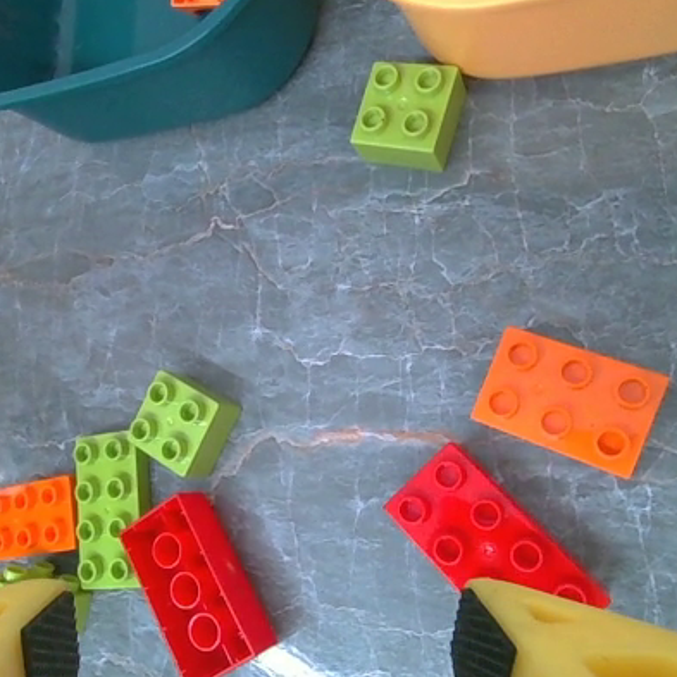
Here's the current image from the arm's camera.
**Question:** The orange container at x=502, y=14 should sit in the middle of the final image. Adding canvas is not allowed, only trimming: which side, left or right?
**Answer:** left

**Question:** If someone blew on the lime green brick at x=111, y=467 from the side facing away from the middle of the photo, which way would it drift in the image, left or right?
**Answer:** right

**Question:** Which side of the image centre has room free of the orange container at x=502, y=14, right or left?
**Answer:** left

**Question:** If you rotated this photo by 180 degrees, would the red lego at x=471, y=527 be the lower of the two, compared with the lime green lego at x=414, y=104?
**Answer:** no

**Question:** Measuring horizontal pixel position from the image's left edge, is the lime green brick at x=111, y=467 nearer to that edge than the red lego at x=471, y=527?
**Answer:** yes

